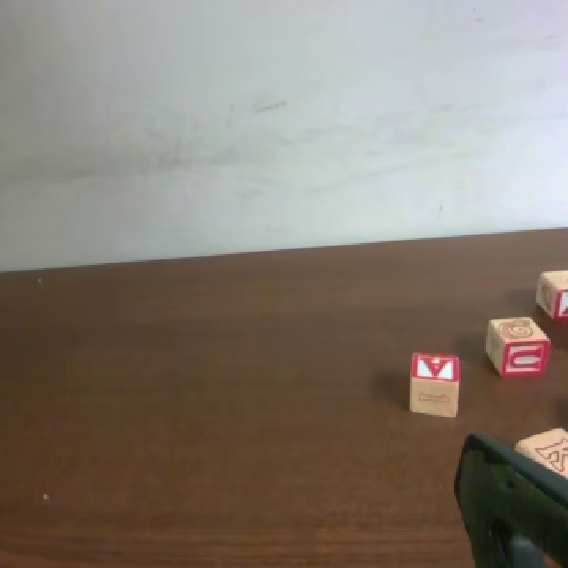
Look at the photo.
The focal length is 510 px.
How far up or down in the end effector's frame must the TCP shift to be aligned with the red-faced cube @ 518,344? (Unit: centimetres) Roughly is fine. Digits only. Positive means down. 12
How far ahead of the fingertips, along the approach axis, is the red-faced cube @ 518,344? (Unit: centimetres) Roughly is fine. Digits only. 24
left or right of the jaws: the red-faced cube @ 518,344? right
